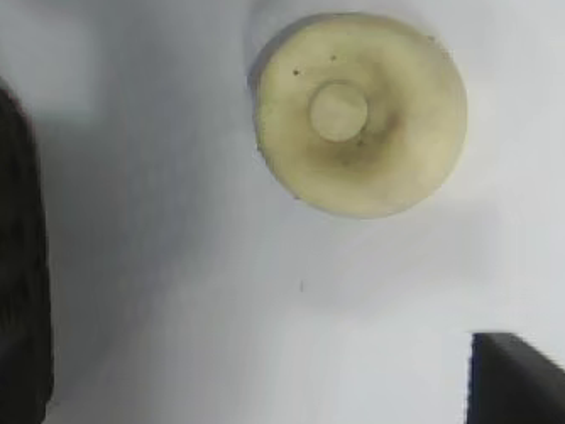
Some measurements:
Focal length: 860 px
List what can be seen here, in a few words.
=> round yellowish object, white surface, dark shapes at left edge and bottom right corner
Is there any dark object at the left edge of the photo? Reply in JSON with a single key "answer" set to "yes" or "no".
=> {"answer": "yes"}
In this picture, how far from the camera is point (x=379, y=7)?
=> approx. 28.0cm
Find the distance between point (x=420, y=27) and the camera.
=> approx. 27.7cm
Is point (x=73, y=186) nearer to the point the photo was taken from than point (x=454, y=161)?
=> no
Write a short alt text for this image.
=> A round, pale yellow object with a small circle near its middle sits on a white surface, with dark shapes at the edges of the view.
